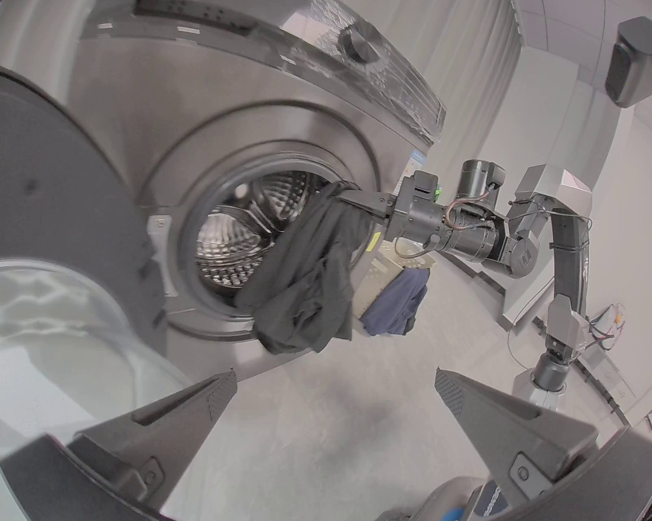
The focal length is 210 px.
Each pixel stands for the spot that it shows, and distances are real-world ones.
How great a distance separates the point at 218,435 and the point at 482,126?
274.1cm

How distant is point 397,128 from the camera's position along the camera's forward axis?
319 millimetres

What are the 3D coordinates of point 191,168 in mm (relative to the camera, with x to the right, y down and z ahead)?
(-148, -102, 199)

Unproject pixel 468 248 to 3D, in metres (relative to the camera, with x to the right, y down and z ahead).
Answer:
(0.185, -0.017, 0.241)

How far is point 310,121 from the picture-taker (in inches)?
9.64

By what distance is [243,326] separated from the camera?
409mm

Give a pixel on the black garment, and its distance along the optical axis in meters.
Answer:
(305, 268), 0.293 meters

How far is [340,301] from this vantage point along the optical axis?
10.72 inches

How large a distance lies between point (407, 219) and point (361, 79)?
196 mm

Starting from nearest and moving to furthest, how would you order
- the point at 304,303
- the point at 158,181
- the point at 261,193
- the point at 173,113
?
the point at 173,113, the point at 158,181, the point at 304,303, the point at 261,193

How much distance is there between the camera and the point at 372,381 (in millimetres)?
708

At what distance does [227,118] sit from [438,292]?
170.6 cm

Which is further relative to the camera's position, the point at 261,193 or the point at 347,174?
the point at 261,193

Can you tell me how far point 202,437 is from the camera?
6.2 cm

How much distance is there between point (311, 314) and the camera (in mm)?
297

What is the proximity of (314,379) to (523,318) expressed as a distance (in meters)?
1.839

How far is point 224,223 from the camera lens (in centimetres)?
57.0
